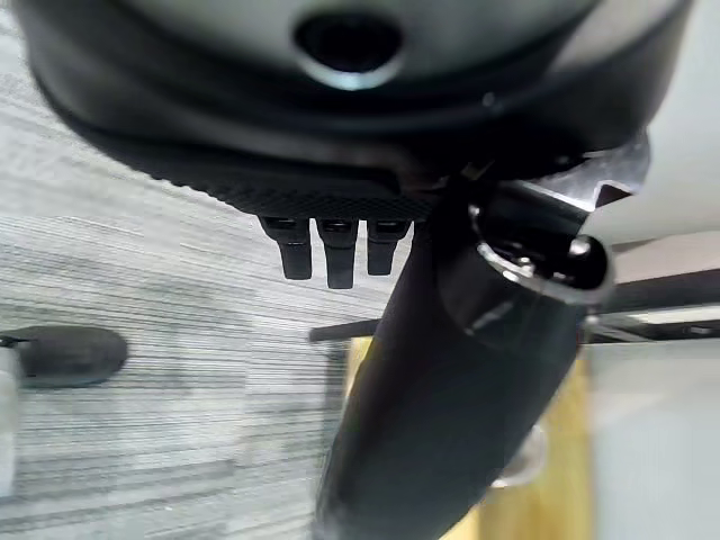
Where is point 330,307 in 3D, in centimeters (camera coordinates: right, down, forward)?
(-8.7, 4.6, 64.6)

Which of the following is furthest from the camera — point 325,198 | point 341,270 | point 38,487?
point 38,487

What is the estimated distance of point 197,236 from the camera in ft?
1.73

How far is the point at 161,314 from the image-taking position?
49.1cm

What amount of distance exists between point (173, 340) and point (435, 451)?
0.53 meters

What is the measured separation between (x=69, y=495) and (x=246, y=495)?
22.4 centimetres

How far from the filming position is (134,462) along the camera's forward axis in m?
0.46

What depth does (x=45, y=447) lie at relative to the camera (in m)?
0.41

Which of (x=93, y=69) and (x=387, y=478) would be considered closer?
(x=93, y=69)

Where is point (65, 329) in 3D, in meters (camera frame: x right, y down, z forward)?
(-0.367, 0.054, 0.403)

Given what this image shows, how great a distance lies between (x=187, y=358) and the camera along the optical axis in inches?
19.81

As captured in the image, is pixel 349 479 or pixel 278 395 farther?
pixel 278 395

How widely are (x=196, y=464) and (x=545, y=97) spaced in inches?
23.98

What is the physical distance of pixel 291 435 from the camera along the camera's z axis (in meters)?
0.58

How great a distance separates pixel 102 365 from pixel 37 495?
16.6cm

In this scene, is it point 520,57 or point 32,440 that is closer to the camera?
point 520,57

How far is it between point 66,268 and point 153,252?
0.10 m

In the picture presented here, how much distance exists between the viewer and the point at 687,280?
0.21 meters

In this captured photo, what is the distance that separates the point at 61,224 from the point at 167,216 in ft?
0.40

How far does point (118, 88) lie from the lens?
4.4 cm

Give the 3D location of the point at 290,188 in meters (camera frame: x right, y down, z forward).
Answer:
(-0.015, -0.017, 0.062)

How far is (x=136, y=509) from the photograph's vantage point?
0.46 meters

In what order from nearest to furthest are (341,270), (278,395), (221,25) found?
(221,25) < (341,270) < (278,395)
